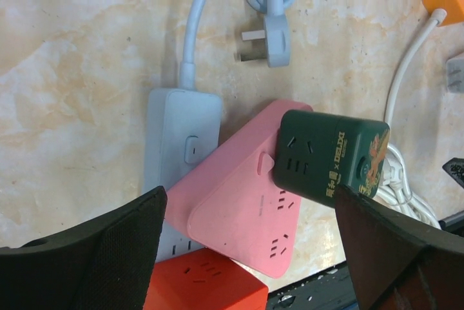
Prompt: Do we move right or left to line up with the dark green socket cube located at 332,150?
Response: right

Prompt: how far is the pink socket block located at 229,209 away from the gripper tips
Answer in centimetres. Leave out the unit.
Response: 3.6

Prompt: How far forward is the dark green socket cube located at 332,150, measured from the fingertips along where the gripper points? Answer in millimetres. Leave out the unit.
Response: 28

